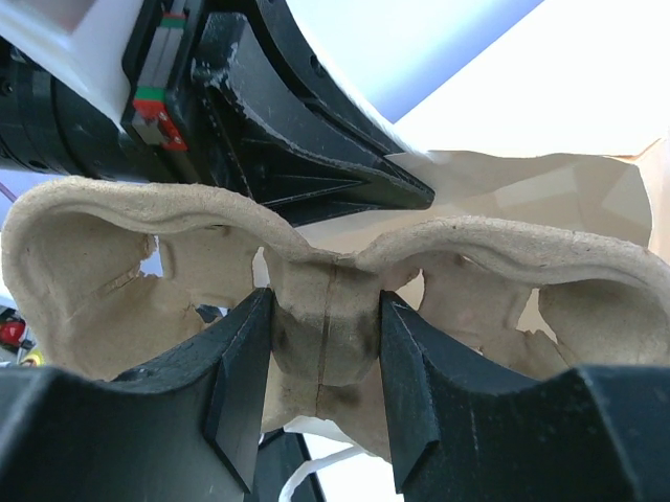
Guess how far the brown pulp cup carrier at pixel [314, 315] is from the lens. 13.1 centimetres
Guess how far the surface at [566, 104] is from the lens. 50.6 centimetres
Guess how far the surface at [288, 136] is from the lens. 13.8 centimetres
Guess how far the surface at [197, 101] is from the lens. 11.4 centimetres
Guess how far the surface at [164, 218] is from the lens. 11.8 centimetres
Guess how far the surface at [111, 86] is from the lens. 10.2 centimetres
